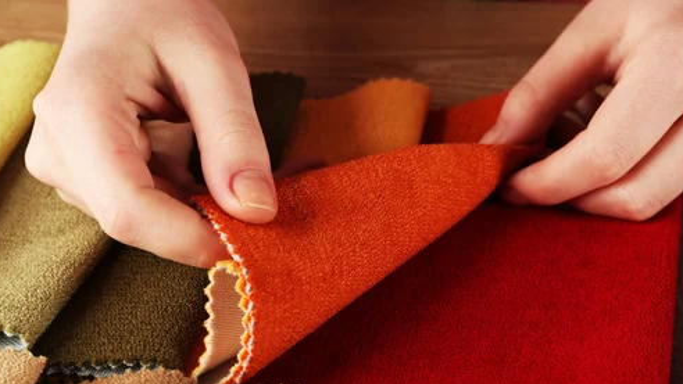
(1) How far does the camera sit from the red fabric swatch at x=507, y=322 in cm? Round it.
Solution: roughly 47 cm
